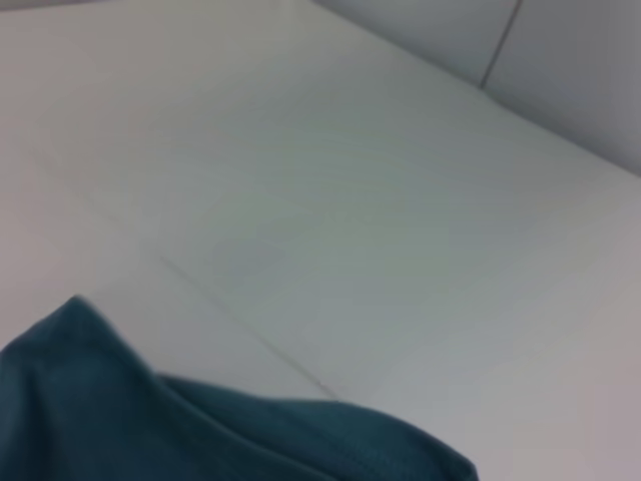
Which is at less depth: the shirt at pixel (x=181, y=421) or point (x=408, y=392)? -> The shirt at pixel (x=181, y=421).
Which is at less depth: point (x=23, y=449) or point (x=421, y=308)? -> Point (x=23, y=449).
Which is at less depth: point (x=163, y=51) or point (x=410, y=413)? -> Point (x=410, y=413).
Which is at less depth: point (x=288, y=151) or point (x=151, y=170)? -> Point (x=151, y=170).
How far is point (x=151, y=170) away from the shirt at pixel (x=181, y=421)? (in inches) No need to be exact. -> 10 inches.
